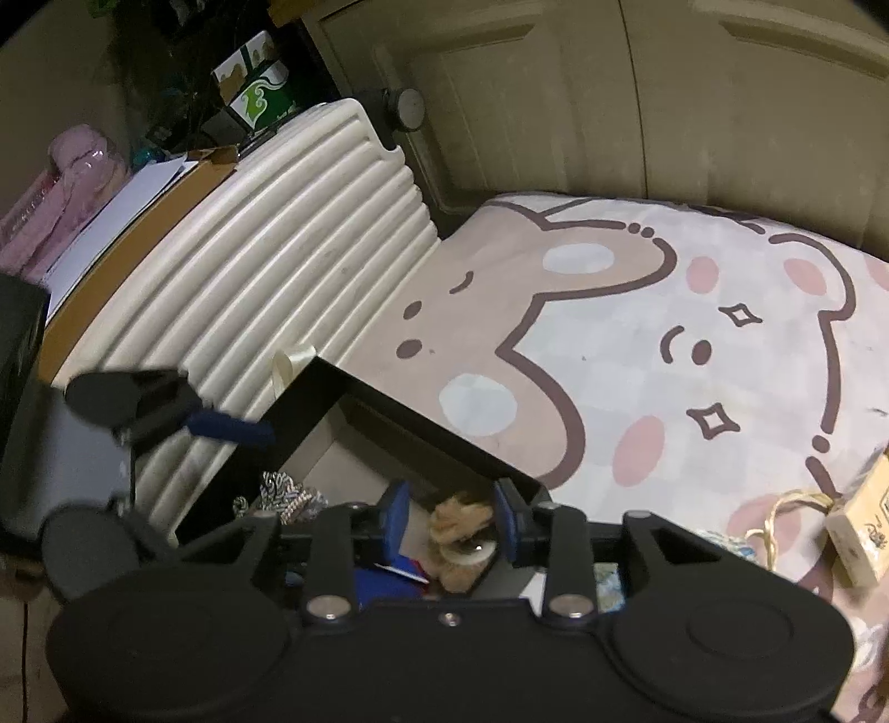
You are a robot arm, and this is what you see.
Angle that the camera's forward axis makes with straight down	45°
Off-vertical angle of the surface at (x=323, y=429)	7°
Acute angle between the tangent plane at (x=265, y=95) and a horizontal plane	89°
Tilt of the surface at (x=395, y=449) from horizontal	12°
